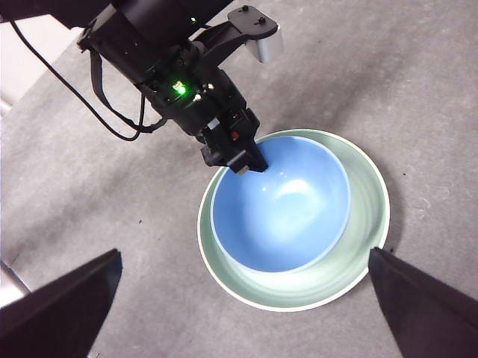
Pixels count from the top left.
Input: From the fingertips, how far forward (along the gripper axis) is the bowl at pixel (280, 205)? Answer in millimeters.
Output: 236 millimeters.
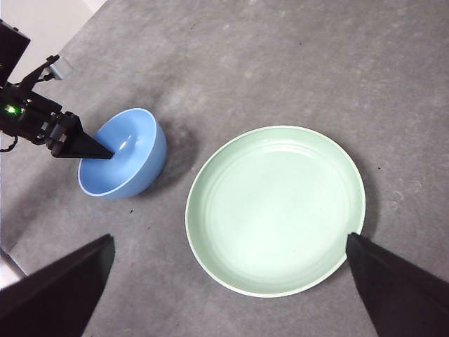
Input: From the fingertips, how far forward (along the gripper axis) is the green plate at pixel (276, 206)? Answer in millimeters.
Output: 221 millimeters.
